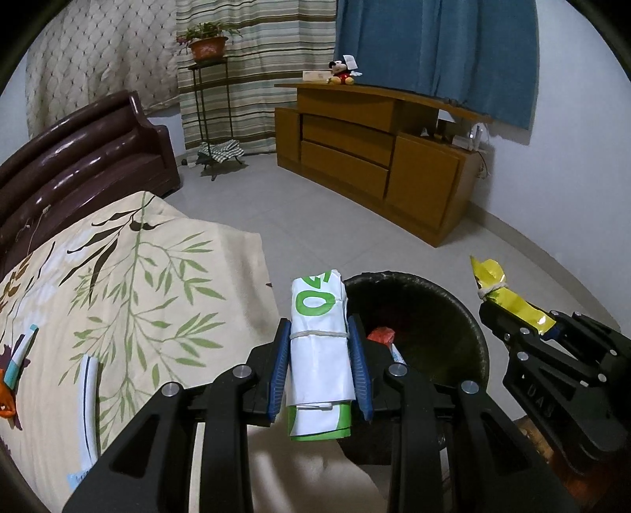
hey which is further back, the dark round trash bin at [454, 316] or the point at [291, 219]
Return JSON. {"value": "point at [291, 219]"}
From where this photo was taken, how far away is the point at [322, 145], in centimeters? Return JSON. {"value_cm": 134.8}
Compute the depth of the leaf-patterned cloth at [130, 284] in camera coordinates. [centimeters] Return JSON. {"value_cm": 16.9}
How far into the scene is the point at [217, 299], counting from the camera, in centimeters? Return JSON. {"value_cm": 16.2}
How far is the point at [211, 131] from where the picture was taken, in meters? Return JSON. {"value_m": 1.668}
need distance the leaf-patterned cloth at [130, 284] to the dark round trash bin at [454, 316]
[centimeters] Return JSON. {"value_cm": 37.4}
